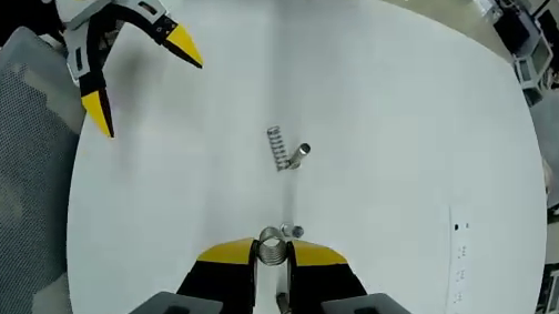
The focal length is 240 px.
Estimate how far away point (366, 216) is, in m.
0.265
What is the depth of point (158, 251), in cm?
22.7
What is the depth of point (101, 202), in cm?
23.6
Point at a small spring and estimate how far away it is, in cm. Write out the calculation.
Pixel: (278, 151)
Edge pixels: (271, 127), (284, 169)
Size in pixels = sqrt((284 - 271)**2 + (169 - 127)**2) = 44 px
Actual size ~ 5.4 cm
Distance = focal length * actual size / size in pixels = 240 * 5.4 / 44 = 29.5 cm
